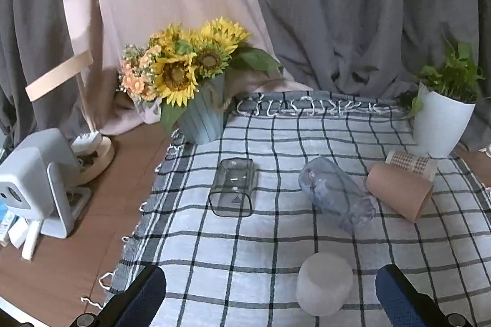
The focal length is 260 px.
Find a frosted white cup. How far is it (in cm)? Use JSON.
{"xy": [324, 289], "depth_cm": 25.7}
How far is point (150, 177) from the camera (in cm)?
50.4
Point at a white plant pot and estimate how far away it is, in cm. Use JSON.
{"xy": [442, 121], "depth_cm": 43.5}
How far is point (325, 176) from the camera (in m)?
0.38
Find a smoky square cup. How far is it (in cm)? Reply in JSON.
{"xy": [232, 187], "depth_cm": 38.3}
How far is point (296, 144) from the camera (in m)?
0.55
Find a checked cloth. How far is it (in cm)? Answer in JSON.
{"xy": [256, 245], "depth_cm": 37.5}
